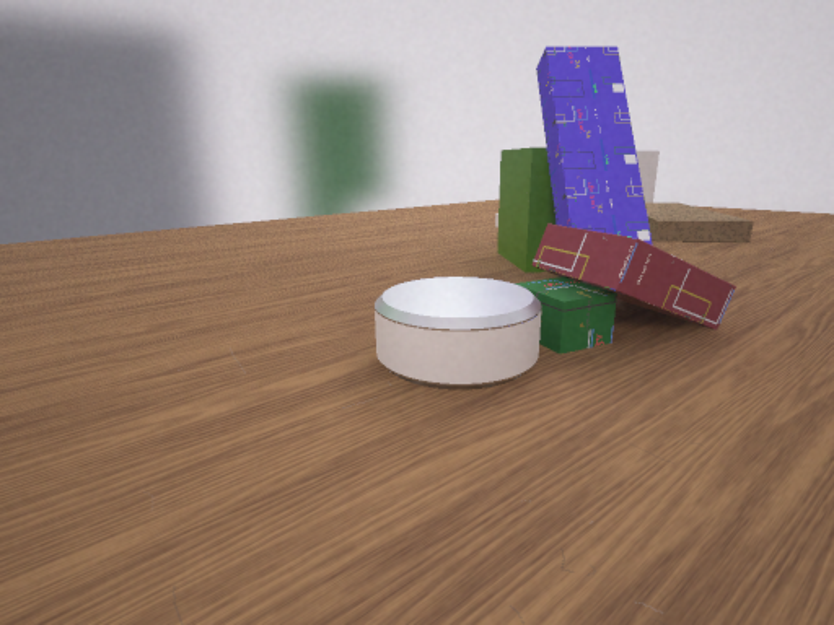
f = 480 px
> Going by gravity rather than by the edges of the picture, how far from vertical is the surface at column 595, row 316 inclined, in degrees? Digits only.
0
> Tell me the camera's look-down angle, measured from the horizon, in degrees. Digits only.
18
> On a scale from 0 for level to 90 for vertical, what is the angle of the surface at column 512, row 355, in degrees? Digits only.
90
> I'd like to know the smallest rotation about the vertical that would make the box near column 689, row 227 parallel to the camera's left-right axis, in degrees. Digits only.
80
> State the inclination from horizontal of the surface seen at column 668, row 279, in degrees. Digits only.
90
